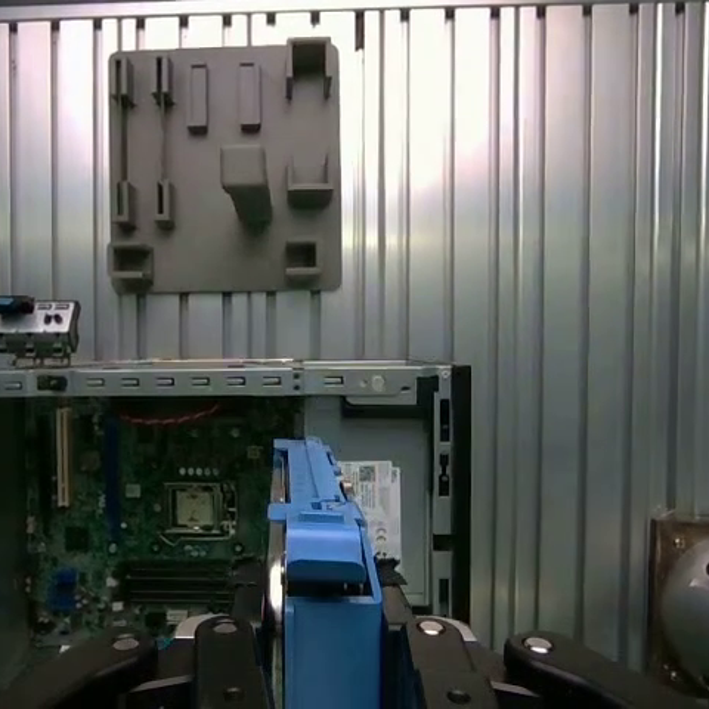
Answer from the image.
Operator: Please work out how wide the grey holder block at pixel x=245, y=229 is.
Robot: About 20.2 centimeters, judging by the image.
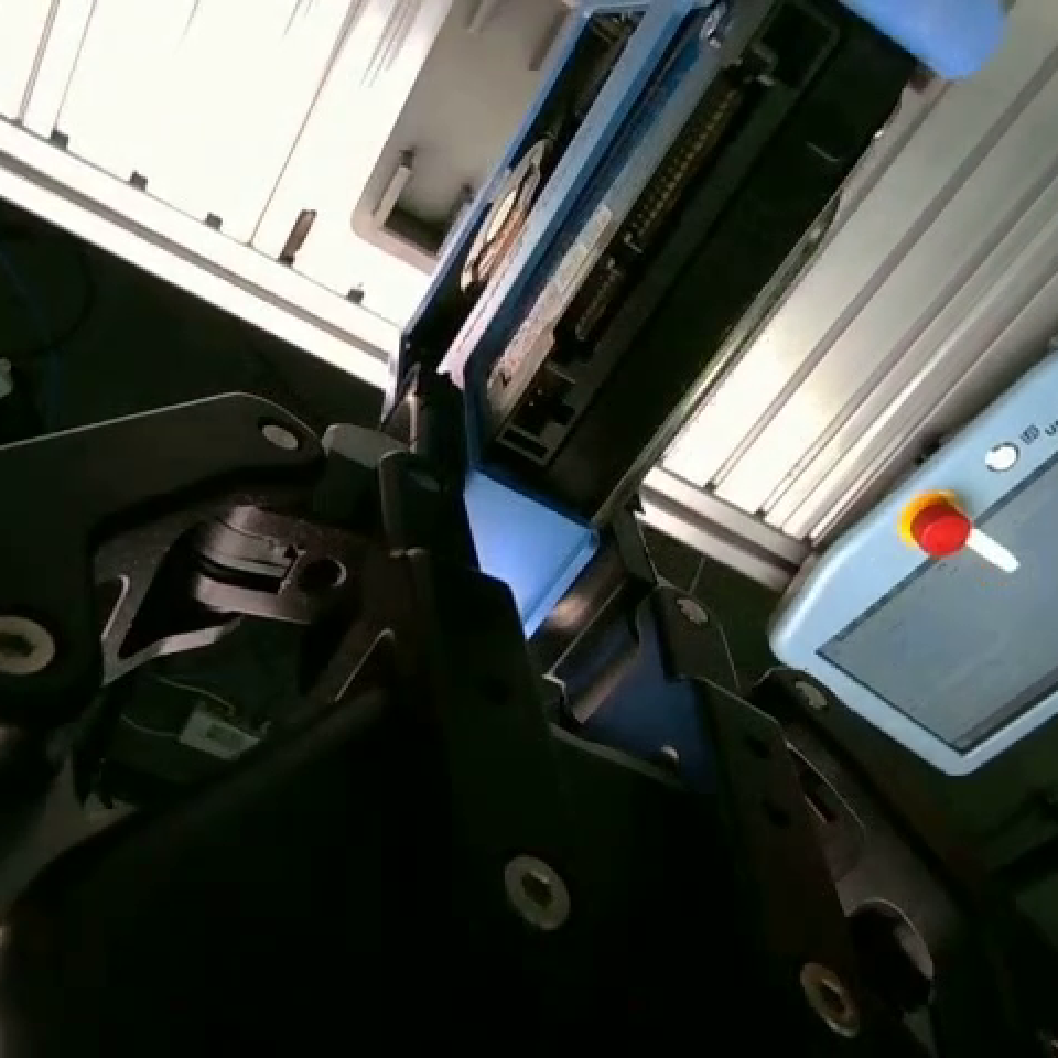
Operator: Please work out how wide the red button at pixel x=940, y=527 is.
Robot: About 2.9 centimeters, judging by the image.
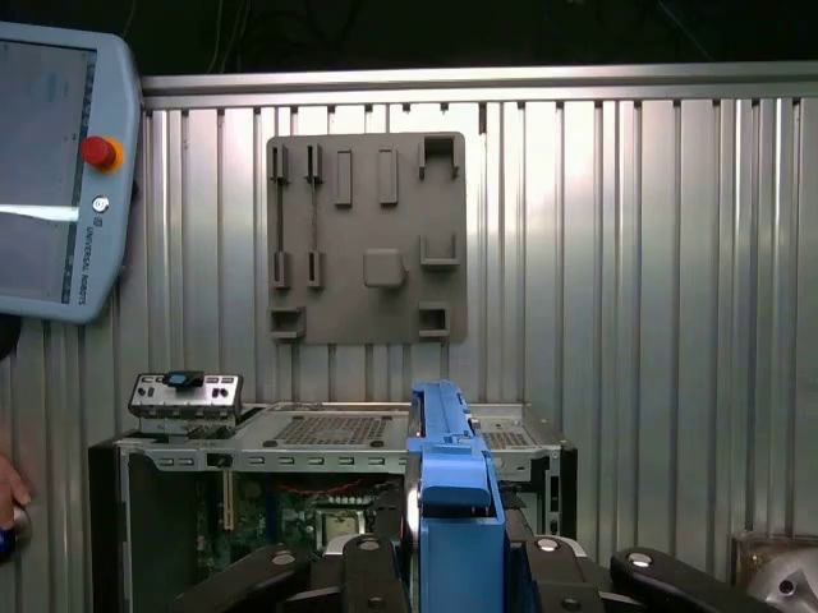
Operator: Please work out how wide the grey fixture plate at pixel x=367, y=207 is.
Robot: About 20.3 centimeters, judging by the image.
